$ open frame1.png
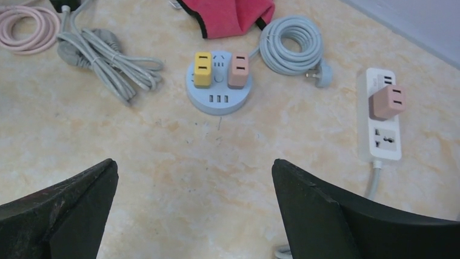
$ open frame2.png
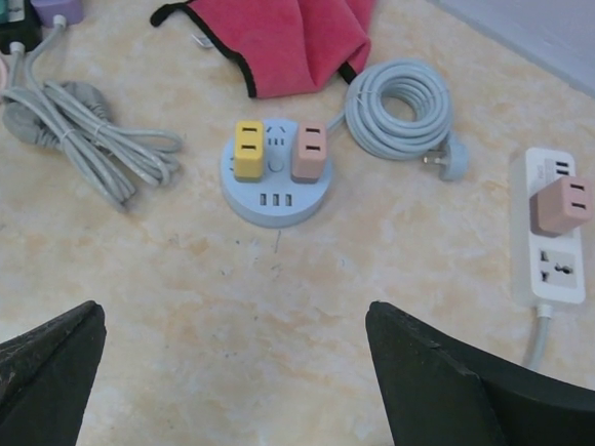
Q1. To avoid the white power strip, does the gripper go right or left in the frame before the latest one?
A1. left

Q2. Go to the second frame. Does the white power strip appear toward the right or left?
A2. right

